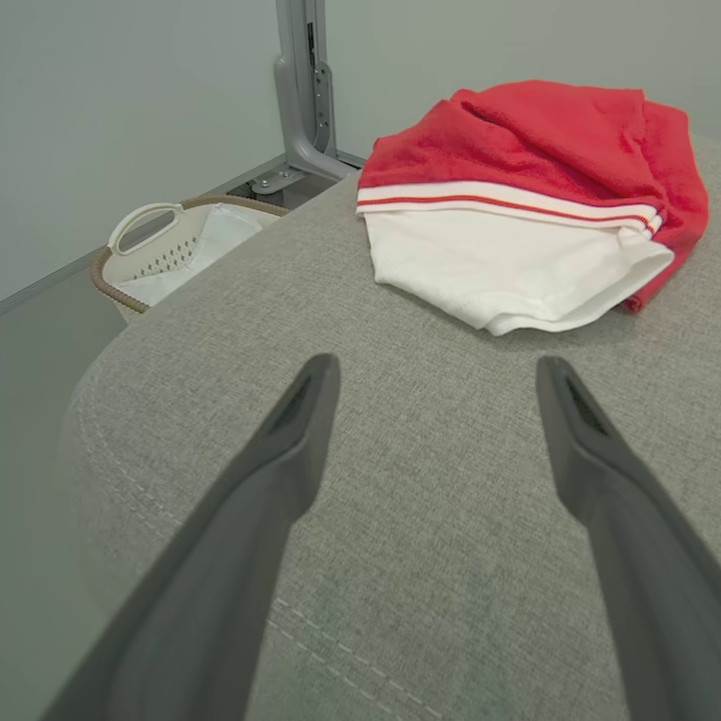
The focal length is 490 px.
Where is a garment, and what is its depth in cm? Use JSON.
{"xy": [531, 201], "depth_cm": 26.1}
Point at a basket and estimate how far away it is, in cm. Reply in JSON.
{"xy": [153, 238], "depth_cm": 64.5}
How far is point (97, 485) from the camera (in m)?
0.181
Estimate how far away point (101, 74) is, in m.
0.595
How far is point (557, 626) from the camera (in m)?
0.148
